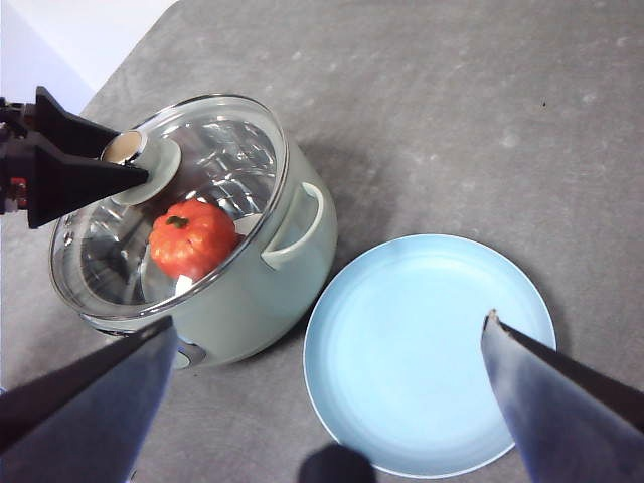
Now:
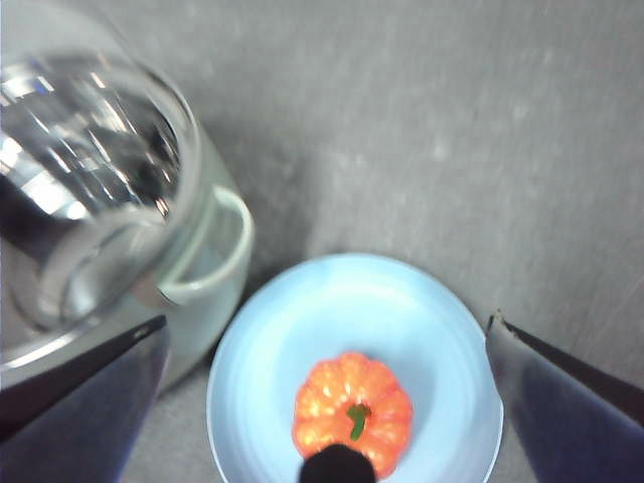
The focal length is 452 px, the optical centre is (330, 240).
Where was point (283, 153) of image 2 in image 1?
[367, 159]
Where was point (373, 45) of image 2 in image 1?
[448, 58]
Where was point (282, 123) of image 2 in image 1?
[367, 135]
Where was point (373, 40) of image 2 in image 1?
[448, 53]
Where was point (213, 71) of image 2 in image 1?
[313, 102]
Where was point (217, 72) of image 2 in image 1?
[316, 102]
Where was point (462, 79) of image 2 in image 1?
[531, 74]
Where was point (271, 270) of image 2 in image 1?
[356, 253]
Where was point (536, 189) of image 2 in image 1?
[605, 165]
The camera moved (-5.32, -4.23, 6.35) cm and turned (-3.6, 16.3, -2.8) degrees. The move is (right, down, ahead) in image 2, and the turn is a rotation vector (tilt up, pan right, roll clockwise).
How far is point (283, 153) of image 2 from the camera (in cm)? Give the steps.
In image 1: (367, 159)
Lens distortion: small
Without the rotation = (367, 159) rotated by (3.6, -16.3, 2.8) degrees = (241, 126)
Parallax in x = 241 - 283 = -42 px
Pixels from centre = 241 - 330 = -89 px
Depth = (focal length * move right - pixels from centre * move ahead) / parallax = (452 * (-5.32) - (-89) * 6.35) / (-42) = (-2404.64 - (-565.15)) / (-42) = -1839.49 / (-42) = 43.8 cm
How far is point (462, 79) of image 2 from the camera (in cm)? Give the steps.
In image 1: (531, 74)
Lens distortion: small
Without the rotation = (531, 74) rotated by (3.6, -16.3, 2.8) degrees = (402, 62)
Parallax in x = 402 - 462 = -60 px
Pixels from centre = 402 - 330 = 72 px
Depth = (focal length * move right - pixels from centre * move ahead) / parallax = (452 * (-5.32) - 72 * 6.35) / (-60) = (-2404.64 - 457.2) / (-60) = -2861.84 / (-60) = 47.7 cm
